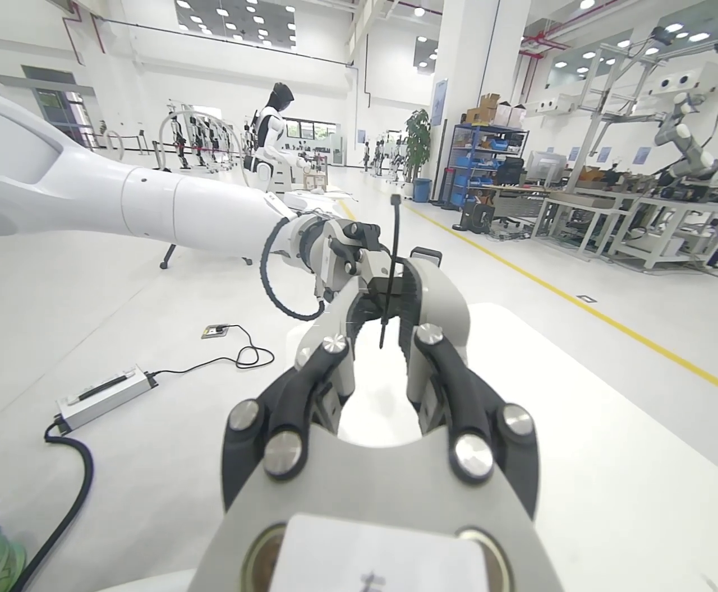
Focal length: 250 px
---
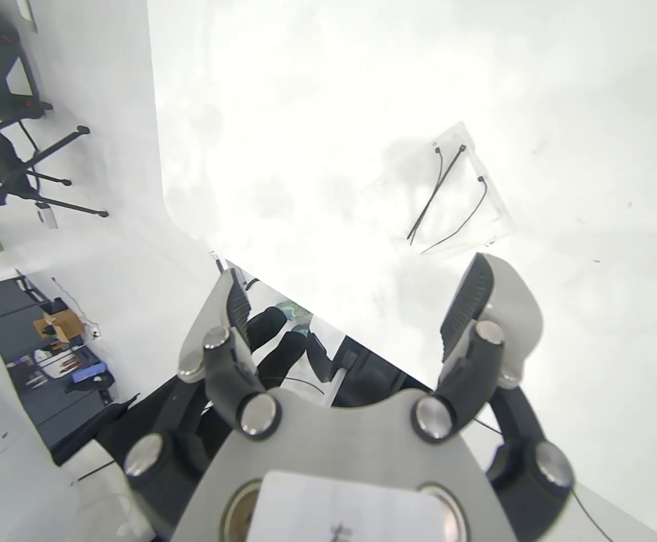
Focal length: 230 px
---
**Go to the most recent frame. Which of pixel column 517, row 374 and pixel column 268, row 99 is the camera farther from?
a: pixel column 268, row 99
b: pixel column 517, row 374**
a: pixel column 268, row 99

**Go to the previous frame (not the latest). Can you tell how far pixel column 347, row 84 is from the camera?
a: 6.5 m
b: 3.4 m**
a: 6.5 m

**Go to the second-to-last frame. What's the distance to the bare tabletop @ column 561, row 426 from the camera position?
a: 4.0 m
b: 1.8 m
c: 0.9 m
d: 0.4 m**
d: 0.4 m

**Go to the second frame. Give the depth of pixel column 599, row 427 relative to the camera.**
0.2 m

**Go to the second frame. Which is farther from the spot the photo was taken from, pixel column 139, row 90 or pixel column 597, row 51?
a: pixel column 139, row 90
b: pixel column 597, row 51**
a: pixel column 139, row 90

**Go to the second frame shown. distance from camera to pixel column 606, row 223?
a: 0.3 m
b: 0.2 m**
b: 0.2 m

